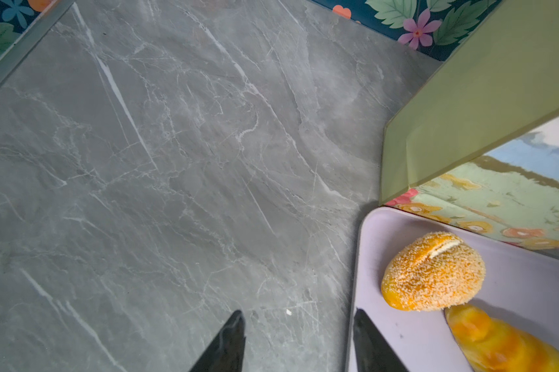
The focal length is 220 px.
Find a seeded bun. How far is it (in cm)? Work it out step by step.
Location: (432, 270)
Endpoints: (381, 286), (481, 258)
Size in pixels = √((481 − 381)² + (286 − 258)²) = 104 px
Real size ≈ 9.8 cm
Depth = focal length × real size ÷ size in pixels = 220 × 9.8 ÷ 104 = 20.7 cm
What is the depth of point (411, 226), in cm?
25.2
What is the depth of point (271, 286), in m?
0.203
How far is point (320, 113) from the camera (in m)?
0.276
